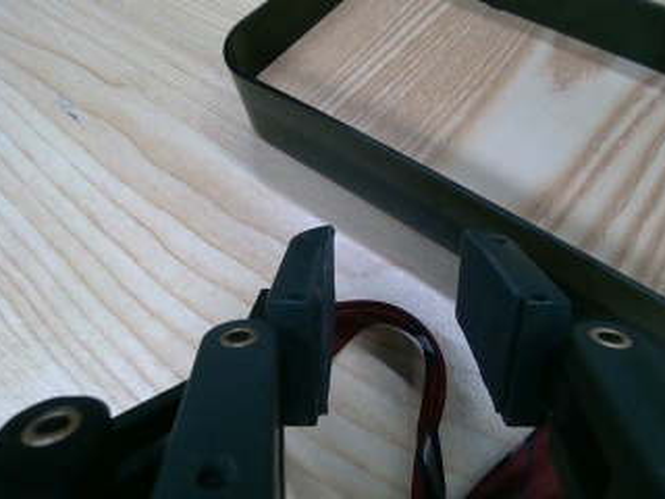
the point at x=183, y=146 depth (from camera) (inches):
6
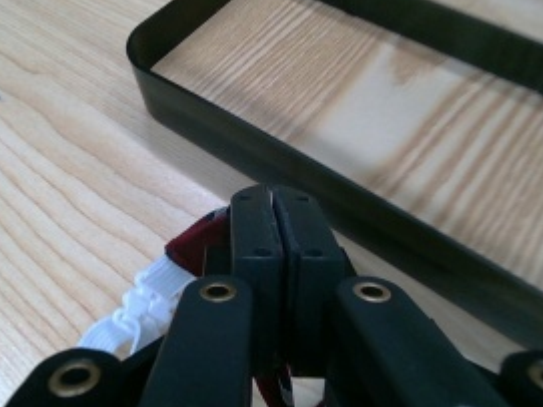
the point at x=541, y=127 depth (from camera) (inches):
7
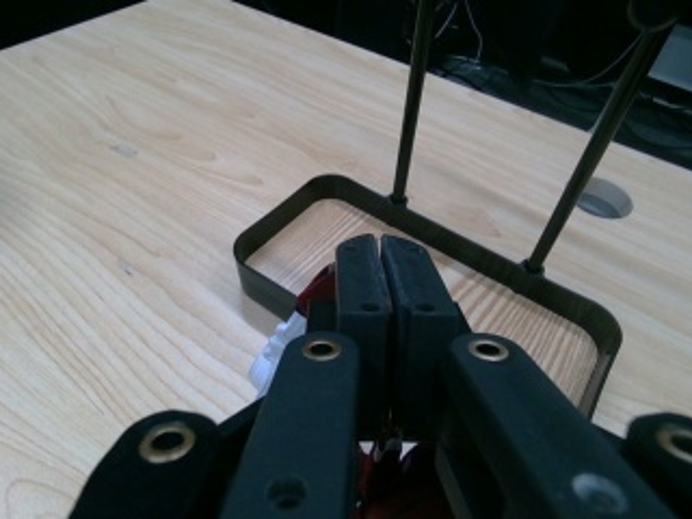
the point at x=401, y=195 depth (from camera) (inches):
12
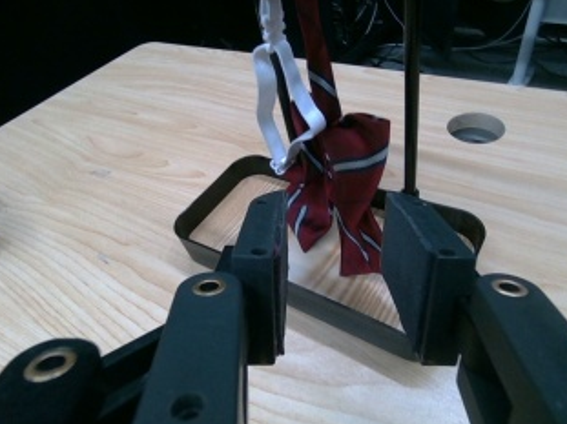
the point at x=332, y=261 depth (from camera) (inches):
11
